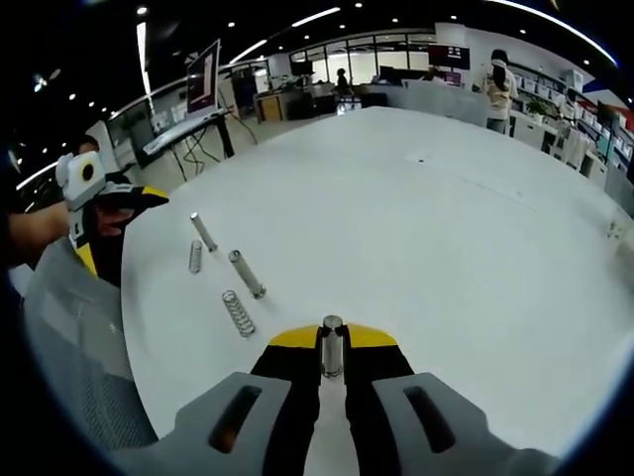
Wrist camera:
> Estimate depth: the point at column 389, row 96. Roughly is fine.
3874 millimeters
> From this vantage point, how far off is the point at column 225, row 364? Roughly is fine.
146 millimeters
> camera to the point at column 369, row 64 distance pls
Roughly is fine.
3978 millimeters
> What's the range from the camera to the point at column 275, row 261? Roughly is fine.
233 millimeters
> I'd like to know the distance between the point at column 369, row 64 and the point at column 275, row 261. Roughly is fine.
5893 millimeters
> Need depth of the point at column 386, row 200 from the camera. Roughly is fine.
292 millimeters
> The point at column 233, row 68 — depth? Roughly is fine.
3697 millimeters
